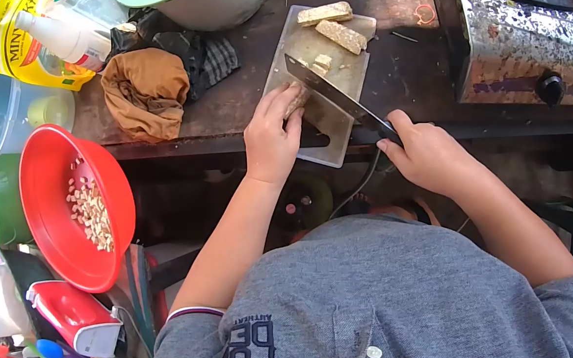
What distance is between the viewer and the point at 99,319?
1.491 ft

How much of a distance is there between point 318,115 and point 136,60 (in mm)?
299

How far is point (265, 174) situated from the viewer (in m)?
0.375

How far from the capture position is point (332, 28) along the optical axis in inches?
15.90

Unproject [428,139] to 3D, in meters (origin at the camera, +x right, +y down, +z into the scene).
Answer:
(0.152, -0.041, 0.297)

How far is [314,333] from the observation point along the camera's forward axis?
198 mm

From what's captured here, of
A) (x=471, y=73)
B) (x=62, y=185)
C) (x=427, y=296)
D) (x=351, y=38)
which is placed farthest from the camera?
(x=62, y=185)

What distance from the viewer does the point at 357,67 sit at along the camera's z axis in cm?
41.0

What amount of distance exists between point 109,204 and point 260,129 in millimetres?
266

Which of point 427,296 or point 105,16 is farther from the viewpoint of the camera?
point 105,16

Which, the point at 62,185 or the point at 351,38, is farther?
the point at 62,185

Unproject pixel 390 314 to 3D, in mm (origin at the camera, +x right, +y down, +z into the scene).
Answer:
(76, 103, 200)

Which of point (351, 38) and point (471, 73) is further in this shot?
point (351, 38)

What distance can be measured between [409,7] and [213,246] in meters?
0.455

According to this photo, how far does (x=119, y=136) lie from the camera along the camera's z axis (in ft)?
1.683

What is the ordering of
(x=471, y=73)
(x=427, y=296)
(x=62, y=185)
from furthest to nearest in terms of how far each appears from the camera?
(x=62, y=185) → (x=471, y=73) → (x=427, y=296)

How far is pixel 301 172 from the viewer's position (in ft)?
3.597

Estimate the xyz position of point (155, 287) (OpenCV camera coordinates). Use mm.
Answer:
(-293, 246, 599)

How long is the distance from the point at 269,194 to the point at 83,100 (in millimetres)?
505

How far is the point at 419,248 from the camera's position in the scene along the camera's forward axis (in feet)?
0.772

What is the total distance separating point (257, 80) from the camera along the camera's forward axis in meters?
0.447

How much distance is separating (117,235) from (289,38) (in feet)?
1.359

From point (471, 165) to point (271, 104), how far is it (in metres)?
0.247
